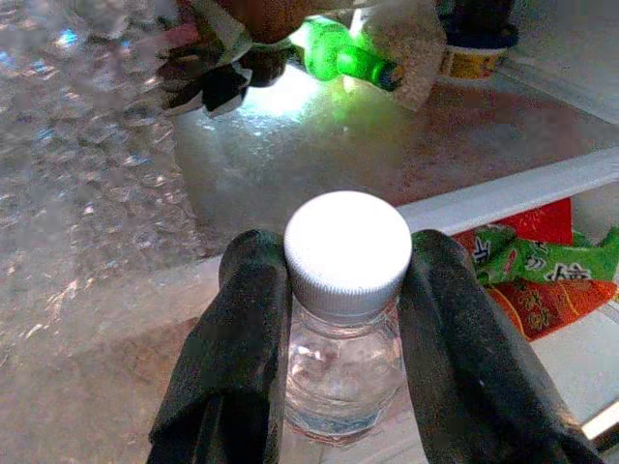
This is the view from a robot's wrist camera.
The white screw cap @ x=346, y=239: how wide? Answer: Somewhere near 0.027 meters.
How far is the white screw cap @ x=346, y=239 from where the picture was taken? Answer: I'd estimate 0.087 meters.
